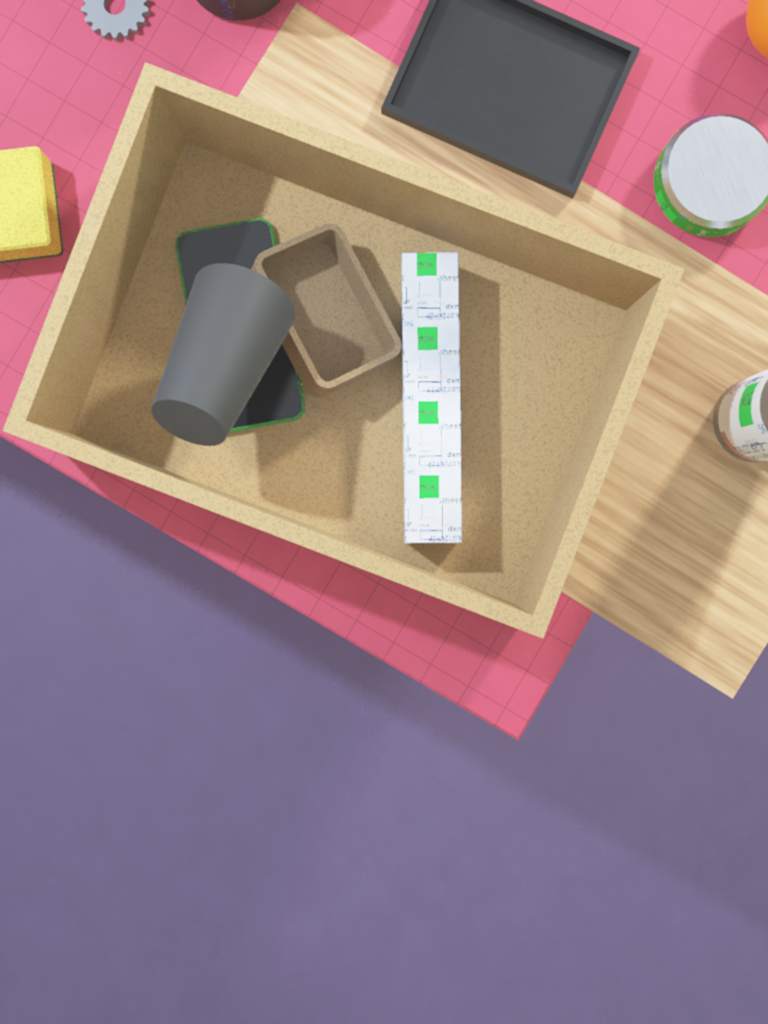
- From this vantage point, how far off is the box near (x=431, y=398)? Use inches.
- 33.6 inches
- Need to know the nearer one: the spot at pixel (x=296, y=721) or the can near (x=713, y=175).
- the can near (x=713, y=175)
- Looking at this photo, what's the depth of the spot at pixel (x=735, y=744)? Use inches.
- 64.7 inches
- is the spot at pixel (x=6, y=450) behind the spot at pixel (x=242, y=294) depth-wise
(yes/no)
- yes
